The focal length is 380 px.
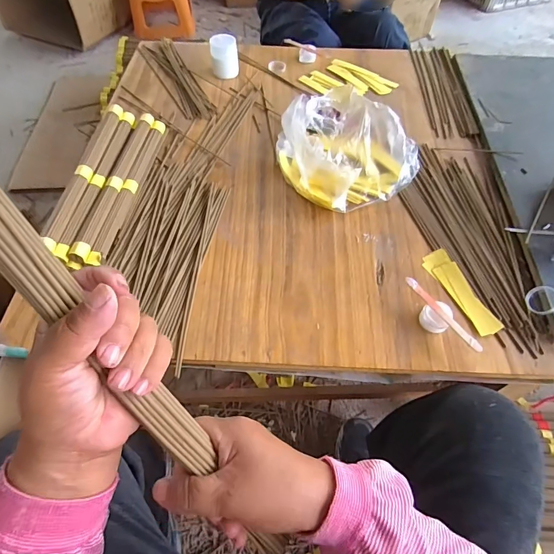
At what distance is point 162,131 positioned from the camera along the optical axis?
2.252ft

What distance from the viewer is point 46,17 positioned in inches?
62.63

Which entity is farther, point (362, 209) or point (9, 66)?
point (9, 66)

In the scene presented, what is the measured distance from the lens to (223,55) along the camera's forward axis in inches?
30.19

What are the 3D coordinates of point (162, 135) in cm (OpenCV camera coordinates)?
(-20.5, -25.3, 68.1)

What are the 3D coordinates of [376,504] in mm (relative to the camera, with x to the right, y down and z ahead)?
(64, 146, 244)

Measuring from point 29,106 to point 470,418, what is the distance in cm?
172.0

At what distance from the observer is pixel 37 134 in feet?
4.354

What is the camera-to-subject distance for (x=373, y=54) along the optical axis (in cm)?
87.7

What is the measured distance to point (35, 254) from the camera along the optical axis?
20.7 cm

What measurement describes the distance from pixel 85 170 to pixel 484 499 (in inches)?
25.65

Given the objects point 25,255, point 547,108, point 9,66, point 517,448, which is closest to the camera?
point 25,255

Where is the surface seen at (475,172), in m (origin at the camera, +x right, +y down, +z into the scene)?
(0.342, -0.179, 0.654)

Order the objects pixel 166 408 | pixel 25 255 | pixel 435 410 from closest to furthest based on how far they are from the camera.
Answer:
1. pixel 25 255
2. pixel 166 408
3. pixel 435 410

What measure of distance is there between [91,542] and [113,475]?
0.128 feet

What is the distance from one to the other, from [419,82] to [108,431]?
865 mm

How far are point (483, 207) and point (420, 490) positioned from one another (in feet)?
1.419

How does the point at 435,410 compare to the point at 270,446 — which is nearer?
the point at 270,446

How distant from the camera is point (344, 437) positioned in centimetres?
79.0

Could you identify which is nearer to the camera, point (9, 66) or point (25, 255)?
point (25, 255)

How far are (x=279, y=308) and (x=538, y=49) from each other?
6.703ft

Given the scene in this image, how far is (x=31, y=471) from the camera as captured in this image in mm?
215

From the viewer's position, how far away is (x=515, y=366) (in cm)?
46.9
